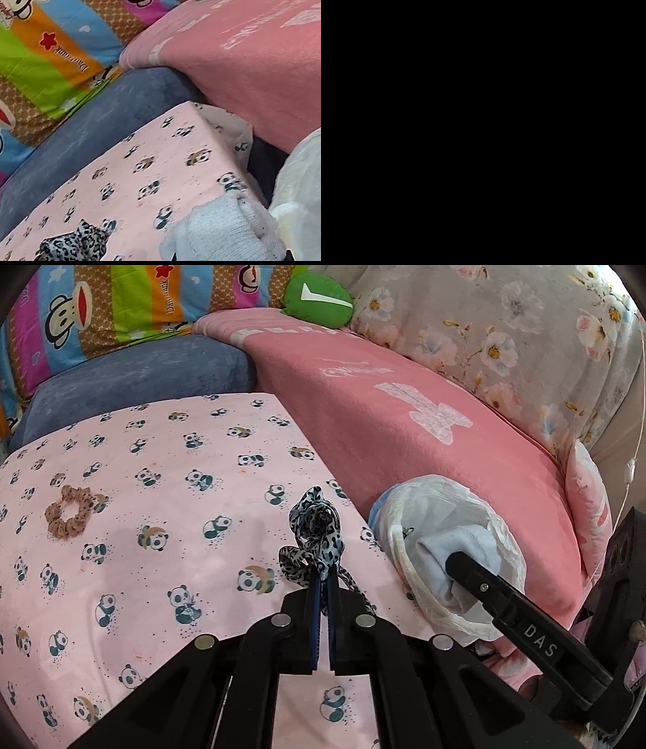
Operator: Which is further off, the surface at column 156, row 78 or the surface at column 101, row 89? Reply in plain English.
Robot: Of the two, the surface at column 156, row 78 and the surface at column 101, row 89, the farther is the surface at column 101, row 89.
Operator: Distance to the surface at column 47, row 64 exceeds distance to the surface at column 314, row 194 by how much? Reply in plain English.
Robot: The depth gap between the surface at column 314, row 194 and the farther surface at column 47, row 64 is 78.5 cm.
Operator: Relative to the camera, is the surface at column 188, row 69 farther off than the surface at column 27, row 107? (yes/no)
Robot: No.
Operator: Distance from the surface at column 27, row 107 to the surface at column 47, row 64? Reply in plain English.
Robot: The segment joining the surface at column 47, row 64 and the surface at column 27, row 107 has a length of 16.5 cm.
Operator: Where along the depth axis is the surface at column 58, row 86, counting from the camera? Reply in plain English.
Robot: The estimated depth of the surface at column 58, row 86 from the camera is 105.8 cm.
